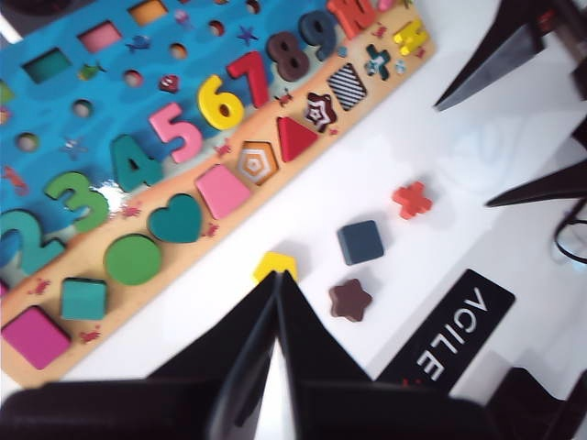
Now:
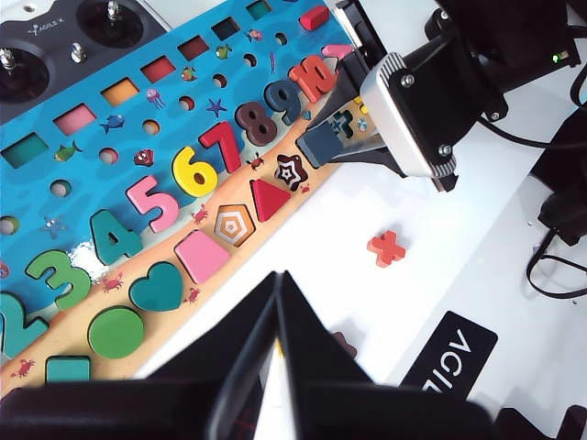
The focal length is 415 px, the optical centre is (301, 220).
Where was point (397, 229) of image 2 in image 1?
[426, 181]
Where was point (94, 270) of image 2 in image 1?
[113, 196]
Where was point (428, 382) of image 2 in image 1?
[440, 336]
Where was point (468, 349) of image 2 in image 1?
[484, 308]
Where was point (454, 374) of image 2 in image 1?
[467, 331]
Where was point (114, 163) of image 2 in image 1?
[137, 87]
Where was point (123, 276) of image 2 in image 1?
[142, 204]
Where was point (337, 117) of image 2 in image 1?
[373, 57]
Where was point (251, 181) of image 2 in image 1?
[278, 119]
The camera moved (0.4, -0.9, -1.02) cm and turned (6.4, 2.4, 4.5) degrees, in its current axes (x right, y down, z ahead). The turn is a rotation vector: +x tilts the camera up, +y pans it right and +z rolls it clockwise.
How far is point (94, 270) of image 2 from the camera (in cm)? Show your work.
Same point in image 1: (113, 196)
Lens distortion: small
Without the rotation = (113, 196) rotated by (-6.4, -2.4, -4.5) degrees = (92, 258)
Shift in y = 258 - 270 = -12 px
Pixels from centre = 258 - 220 = 38 px
Depth = (focal length · move down - pixels from centre · move ahead) / shift = (415 · (-0.9) - 38 · (-1.02)) / (-12) = (-373.5 - (-38.76)) / (-12) = -334.74 / (-12) = 27.9 cm
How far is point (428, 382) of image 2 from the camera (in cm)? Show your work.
Same point in image 1: (440, 336)
Lens distortion: small
Without the rotation = (440, 336) rotated by (-6.4, -2.4, -4.5) degrees = (436, 375)
Shift in x = 436 - 428 = 8 px, too small to triangulate
Estimated depth ≈ 39.4 cm
